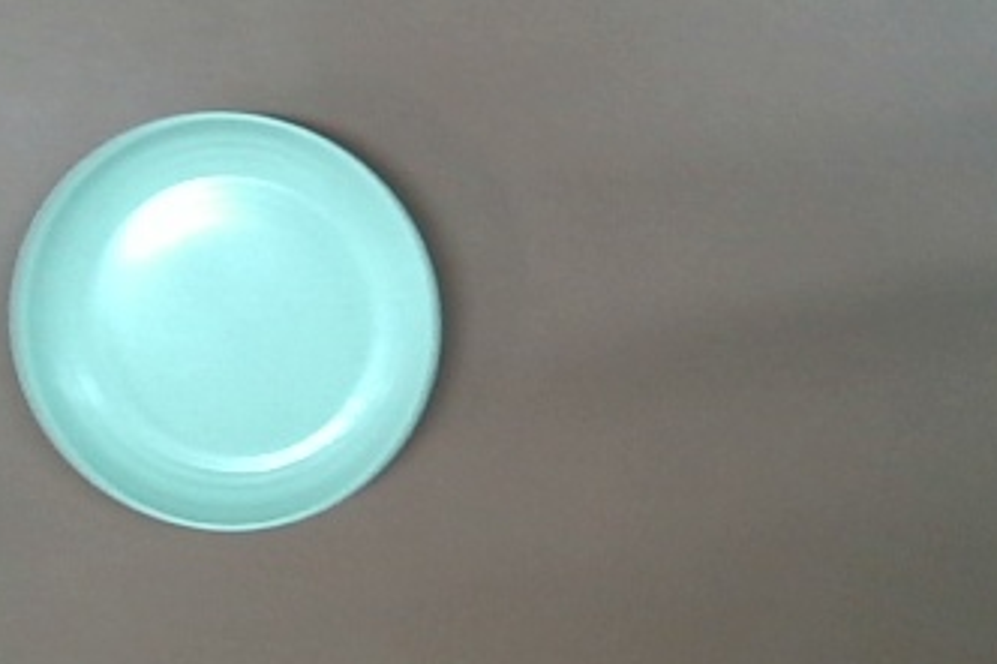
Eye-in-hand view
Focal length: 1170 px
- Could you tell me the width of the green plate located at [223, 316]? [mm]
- Approximately 203 millimeters.
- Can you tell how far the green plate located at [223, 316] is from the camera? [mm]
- Maybe 567 millimeters.
